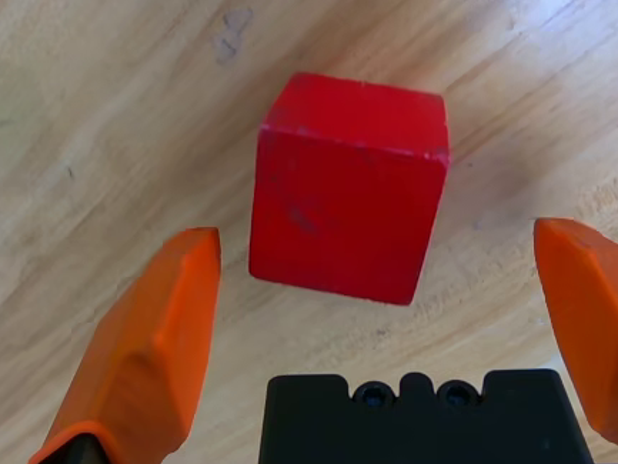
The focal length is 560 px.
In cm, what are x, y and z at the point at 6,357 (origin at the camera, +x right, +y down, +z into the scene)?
(-12.1, 5.0, 23.4)

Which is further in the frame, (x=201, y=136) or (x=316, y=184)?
(x=201, y=136)

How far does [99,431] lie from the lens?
85 millimetres

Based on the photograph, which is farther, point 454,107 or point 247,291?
point 247,291

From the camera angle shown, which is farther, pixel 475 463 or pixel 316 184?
pixel 316 184

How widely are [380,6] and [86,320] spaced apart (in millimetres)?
155

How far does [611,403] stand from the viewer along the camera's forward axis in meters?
0.104

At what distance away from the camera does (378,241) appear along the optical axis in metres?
0.124

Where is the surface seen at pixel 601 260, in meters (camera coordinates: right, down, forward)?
(0.060, 0.006, 0.111)

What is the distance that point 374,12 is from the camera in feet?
0.450

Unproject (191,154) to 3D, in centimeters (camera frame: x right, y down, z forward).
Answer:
(-3.4, -2.3, 16.8)

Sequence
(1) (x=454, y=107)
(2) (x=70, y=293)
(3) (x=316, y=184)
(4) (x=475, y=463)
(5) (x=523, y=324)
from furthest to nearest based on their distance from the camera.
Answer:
(2) (x=70, y=293) → (5) (x=523, y=324) → (1) (x=454, y=107) → (3) (x=316, y=184) → (4) (x=475, y=463)

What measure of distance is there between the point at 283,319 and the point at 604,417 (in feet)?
0.368

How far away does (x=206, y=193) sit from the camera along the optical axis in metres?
0.175

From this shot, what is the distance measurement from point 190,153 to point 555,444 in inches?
5.11

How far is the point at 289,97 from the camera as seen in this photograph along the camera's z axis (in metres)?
0.130

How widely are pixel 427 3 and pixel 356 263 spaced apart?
2.59 inches

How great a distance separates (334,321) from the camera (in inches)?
7.61

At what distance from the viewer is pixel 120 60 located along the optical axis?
6.17 inches

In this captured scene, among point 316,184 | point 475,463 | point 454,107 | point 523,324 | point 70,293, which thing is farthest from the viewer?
point 70,293

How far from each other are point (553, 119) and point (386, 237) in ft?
0.197

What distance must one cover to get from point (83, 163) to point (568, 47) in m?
0.143

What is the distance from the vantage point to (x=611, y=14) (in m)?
0.127
